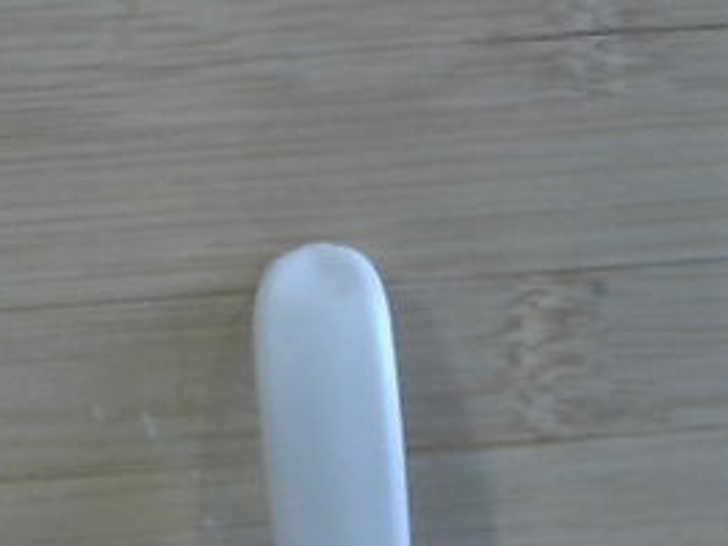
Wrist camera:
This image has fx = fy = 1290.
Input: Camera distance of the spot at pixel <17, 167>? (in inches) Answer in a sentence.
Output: The spot at pixel <17, 167> is at a depth of 6.4 in.
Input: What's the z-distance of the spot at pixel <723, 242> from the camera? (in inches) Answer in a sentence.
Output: Looking through the camera, the spot at pixel <723, 242> is about 6.7 in away.
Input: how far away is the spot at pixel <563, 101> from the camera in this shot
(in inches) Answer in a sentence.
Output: The camera is separated from the spot at pixel <563, 101> by 6.5 in.
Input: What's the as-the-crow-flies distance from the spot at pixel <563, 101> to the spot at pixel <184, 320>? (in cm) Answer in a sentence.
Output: The direct distance between the spot at pixel <563, 101> and the spot at pixel <184, 320> works out to 5.6 cm.
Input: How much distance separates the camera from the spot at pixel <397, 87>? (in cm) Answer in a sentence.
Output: The distance between the lens and the spot at pixel <397, 87> is 16.4 cm.
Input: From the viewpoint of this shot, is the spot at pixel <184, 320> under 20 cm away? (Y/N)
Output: Y
